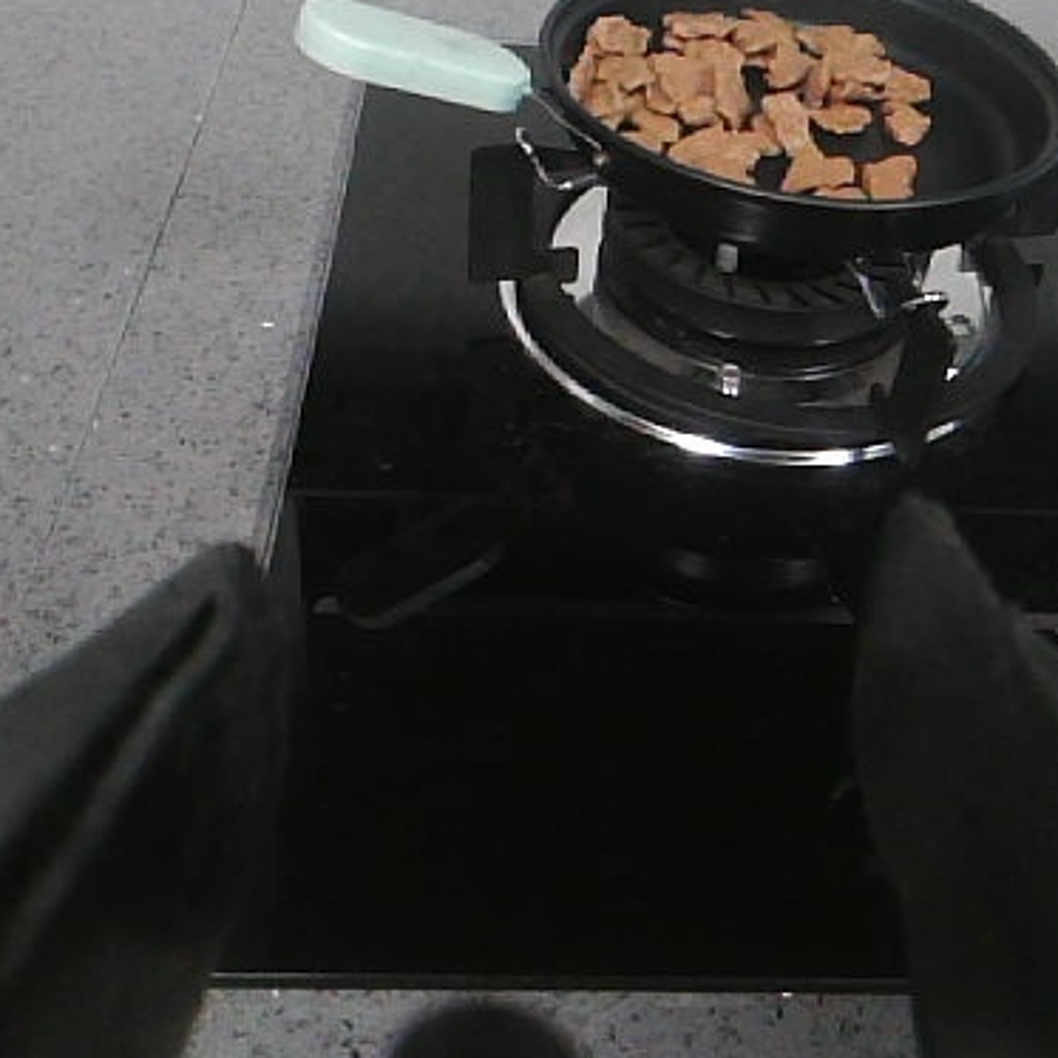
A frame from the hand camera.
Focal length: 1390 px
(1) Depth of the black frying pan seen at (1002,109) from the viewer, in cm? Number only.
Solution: 45.2
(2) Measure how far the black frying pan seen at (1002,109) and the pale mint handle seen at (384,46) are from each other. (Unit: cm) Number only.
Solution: 20.9
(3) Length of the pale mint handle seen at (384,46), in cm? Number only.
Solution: 6.3
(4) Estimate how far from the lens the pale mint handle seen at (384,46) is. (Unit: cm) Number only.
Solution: 35.3
